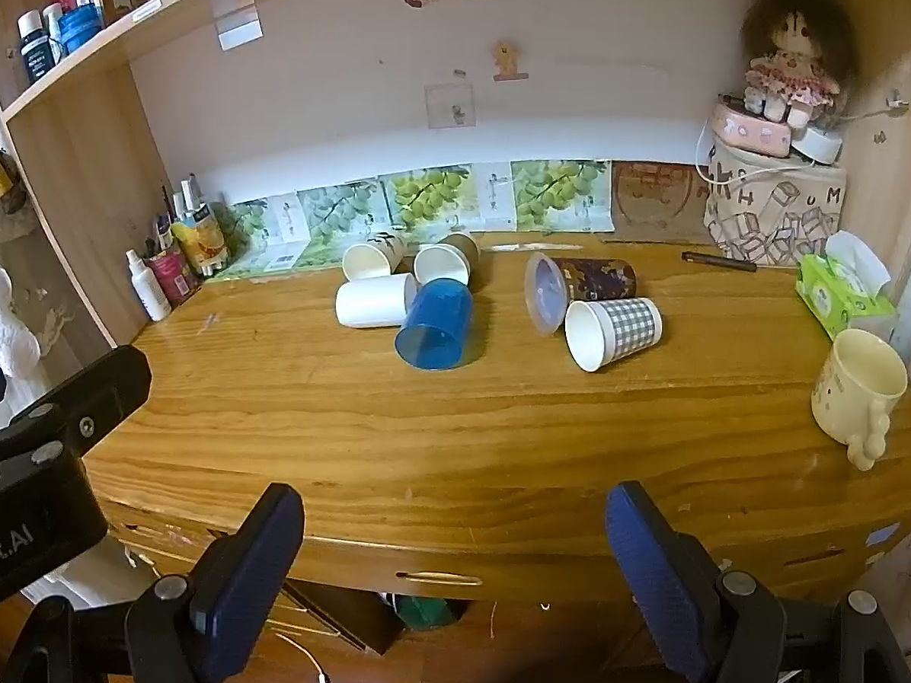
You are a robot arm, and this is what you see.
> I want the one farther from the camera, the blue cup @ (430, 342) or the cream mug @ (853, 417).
The more distant is the blue cup.
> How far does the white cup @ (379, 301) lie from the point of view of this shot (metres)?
Estimated at 0.553 m.
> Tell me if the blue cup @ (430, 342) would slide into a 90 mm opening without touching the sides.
Yes
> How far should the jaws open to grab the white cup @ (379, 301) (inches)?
I'd put it at 2.4 in.
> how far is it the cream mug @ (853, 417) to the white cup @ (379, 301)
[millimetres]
Straight line: 533 mm.
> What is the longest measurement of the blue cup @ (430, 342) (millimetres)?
109 mm end to end.
